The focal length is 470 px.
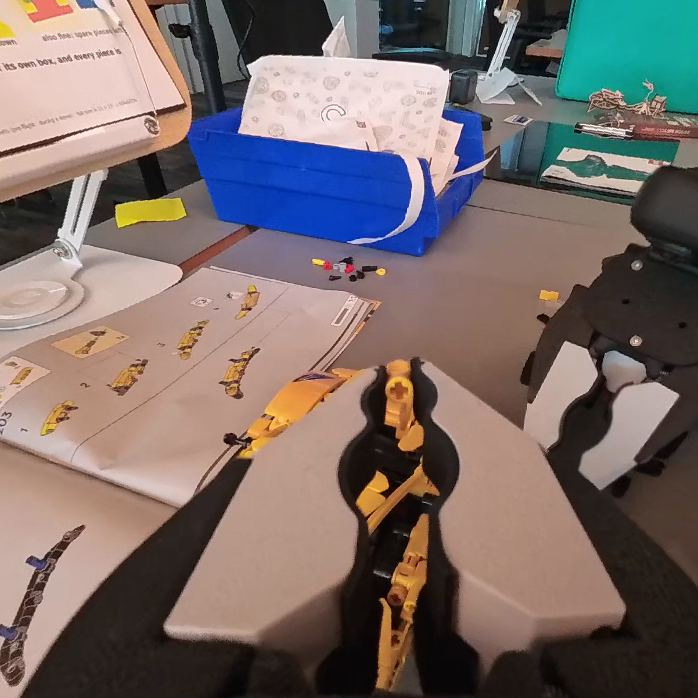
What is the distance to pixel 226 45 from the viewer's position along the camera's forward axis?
16.694 feet

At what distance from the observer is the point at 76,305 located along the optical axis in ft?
1.507

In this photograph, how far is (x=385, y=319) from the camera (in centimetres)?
42.6

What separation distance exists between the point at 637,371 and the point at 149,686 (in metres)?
0.268

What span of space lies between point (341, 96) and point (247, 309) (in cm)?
31.2

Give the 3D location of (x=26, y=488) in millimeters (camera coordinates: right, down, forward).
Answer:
(-172, 79, 270)

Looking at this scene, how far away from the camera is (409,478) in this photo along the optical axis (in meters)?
0.209

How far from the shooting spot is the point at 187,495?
262 mm

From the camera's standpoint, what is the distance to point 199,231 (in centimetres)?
59.7

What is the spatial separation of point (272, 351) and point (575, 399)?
0.237 metres

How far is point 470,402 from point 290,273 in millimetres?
412

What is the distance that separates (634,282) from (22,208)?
108.69 inches

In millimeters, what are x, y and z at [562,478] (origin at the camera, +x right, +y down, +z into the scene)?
(41, 25, 83)

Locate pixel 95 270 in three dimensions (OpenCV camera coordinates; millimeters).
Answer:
(-244, -69, 516)

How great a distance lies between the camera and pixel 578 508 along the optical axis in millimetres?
75

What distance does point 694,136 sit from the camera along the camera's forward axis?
926 mm

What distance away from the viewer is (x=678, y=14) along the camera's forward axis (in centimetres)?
102.7
